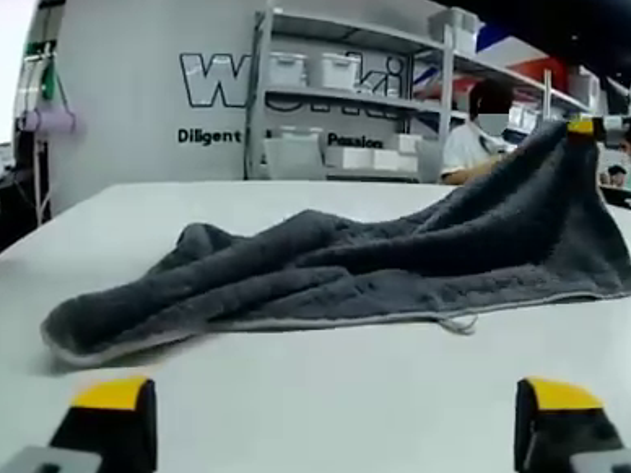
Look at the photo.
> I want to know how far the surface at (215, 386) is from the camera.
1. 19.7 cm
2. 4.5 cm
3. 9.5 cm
1.
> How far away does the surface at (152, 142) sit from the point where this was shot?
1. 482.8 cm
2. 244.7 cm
2.
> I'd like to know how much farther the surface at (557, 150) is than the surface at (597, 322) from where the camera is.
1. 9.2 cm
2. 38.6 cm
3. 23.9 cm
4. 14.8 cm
4.
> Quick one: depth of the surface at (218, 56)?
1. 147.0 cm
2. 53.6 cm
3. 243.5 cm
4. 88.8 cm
3.
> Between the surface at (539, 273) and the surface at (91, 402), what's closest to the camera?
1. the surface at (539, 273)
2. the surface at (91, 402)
2.
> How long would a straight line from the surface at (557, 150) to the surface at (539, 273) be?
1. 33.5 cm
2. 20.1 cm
2.
